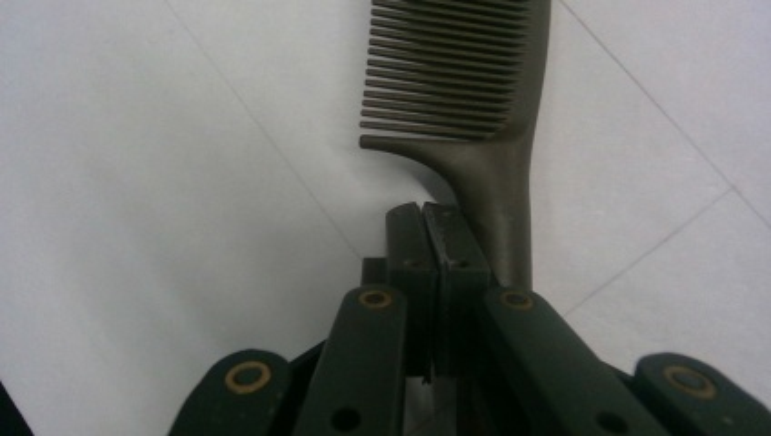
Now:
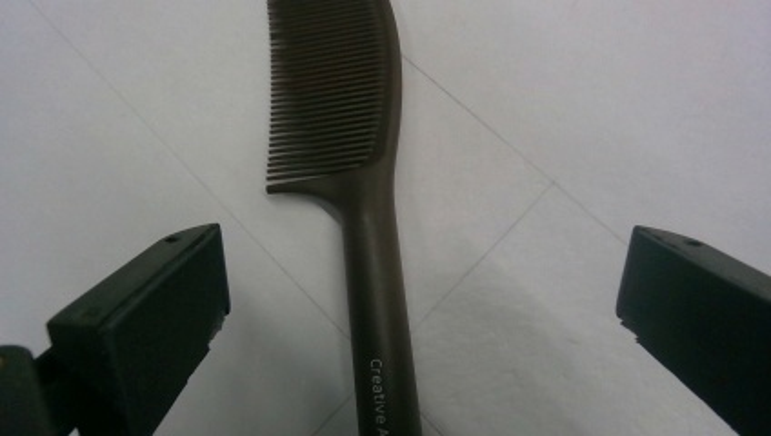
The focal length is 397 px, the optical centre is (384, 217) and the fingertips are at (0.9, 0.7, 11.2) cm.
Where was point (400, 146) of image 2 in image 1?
[539, 117]
